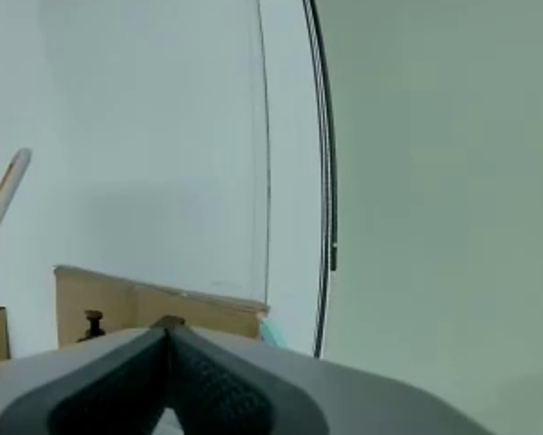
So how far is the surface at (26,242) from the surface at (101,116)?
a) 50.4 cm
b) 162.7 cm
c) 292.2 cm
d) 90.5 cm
a

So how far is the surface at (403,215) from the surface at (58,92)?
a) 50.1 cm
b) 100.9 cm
b

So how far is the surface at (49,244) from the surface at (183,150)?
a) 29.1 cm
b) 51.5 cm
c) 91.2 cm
b

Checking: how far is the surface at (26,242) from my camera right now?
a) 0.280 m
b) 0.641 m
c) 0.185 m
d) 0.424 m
b

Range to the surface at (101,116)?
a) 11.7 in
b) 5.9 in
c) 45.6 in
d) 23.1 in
d

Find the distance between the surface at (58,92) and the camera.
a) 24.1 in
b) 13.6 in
a

